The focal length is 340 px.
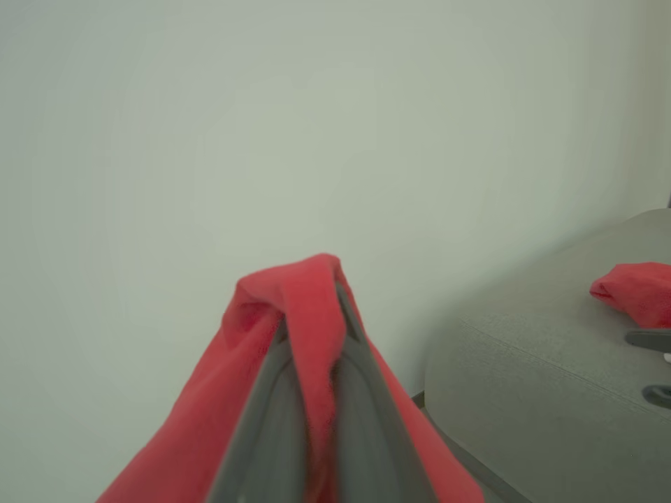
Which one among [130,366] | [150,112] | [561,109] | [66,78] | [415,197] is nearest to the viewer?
[66,78]

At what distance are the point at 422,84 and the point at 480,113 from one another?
0.539 feet

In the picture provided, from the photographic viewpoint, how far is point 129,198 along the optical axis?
14.11 inches

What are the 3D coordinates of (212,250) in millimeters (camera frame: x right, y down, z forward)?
(-156, -1, 427)

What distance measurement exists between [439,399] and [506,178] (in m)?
0.474

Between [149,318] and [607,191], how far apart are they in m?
1.264

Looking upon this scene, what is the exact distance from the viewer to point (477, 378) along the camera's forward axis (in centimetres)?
53.4

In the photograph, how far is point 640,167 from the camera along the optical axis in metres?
1.133

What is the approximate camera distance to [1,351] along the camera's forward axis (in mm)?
329

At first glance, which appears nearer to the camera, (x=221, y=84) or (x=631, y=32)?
(x=221, y=84)

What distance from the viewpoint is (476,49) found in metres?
0.575

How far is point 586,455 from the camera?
0.411 m

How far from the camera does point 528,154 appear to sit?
74.9 centimetres

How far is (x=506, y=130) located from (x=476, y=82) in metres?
0.139

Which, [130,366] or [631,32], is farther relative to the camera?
[631,32]

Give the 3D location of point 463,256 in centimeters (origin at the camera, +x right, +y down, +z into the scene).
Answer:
(27.1, 0.9, 72.6)

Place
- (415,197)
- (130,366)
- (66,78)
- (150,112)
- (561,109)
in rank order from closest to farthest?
1. (66,78)
2. (150,112)
3. (130,366)
4. (415,197)
5. (561,109)

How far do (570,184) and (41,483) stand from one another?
1192mm

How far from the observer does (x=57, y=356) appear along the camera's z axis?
36.1 centimetres

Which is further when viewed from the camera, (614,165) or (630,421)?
(614,165)

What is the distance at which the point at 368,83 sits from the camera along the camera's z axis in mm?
479

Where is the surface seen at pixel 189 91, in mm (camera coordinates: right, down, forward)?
(-160, -176, 357)

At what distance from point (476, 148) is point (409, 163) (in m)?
0.174
